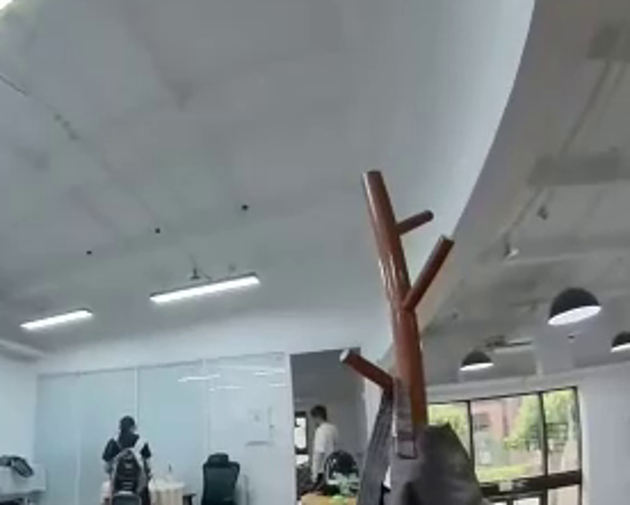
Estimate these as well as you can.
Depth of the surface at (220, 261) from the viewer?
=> 4.50 meters
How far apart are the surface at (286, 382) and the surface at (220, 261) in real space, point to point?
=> 1.77 meters
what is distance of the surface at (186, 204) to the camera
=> 3.52 meters
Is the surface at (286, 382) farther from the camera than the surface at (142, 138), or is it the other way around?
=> The surface at (286, 382)
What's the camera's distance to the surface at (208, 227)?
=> 3.96 meters
